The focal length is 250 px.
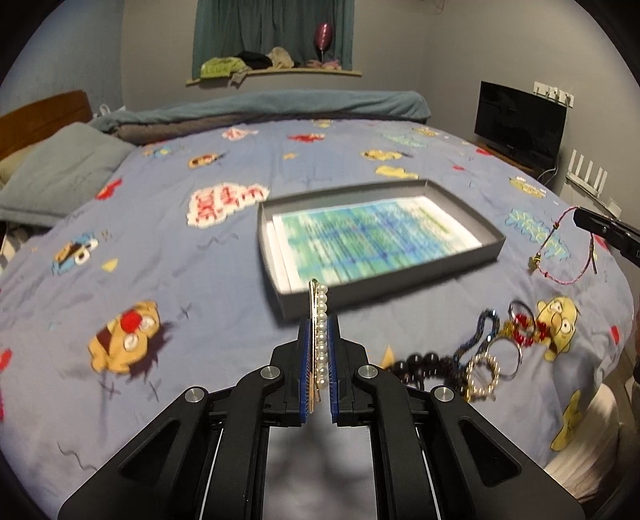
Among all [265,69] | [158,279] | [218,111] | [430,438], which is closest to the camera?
[430,438]

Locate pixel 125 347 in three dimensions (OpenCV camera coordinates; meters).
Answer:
(-0.196, 0.084, 0.180)

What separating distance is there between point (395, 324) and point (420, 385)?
63mm

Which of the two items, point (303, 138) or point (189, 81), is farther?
point (189, 81)

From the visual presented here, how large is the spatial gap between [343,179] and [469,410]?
1.533 feet

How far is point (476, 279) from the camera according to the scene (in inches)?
9.89

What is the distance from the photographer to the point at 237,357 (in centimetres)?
19.0

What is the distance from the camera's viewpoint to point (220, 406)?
63mm

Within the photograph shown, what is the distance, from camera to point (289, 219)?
1.174ft

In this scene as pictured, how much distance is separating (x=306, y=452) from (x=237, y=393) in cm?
12.1

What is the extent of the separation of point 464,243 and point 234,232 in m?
0.327

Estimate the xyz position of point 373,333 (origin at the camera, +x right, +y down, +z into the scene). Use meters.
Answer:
(0.047, 0.062, 0.209)

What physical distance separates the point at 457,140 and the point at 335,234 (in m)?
0.949

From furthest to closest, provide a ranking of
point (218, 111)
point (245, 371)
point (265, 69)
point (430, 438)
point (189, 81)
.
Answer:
point (265, 69) → point (189, 81) → point (218, 111) → point (245, 371) → point (430, 438)

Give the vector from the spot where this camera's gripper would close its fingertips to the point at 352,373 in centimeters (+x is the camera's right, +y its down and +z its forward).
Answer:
(1.1, 0.2, -5.4)

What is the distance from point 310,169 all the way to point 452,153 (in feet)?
1.741

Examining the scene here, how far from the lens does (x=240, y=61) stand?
1.511 meters

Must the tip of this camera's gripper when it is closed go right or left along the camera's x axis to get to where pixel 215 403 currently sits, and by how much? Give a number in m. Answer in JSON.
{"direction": "left", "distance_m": 0.033}

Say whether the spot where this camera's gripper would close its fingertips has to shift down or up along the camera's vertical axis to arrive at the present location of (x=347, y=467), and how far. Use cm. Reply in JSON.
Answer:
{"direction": "down", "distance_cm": 10.8}

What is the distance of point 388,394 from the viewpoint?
63 millimetres

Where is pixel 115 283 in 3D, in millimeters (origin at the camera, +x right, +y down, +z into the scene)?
(-274, 25, 246)

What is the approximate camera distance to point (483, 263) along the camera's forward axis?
0.268 metres

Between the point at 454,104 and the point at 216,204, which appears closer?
the point at 216,204

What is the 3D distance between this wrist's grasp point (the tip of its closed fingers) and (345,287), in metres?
0.085

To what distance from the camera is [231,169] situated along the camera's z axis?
1.751 feet

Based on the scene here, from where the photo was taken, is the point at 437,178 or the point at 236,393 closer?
the point at 236,393

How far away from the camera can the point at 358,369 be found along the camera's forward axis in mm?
76
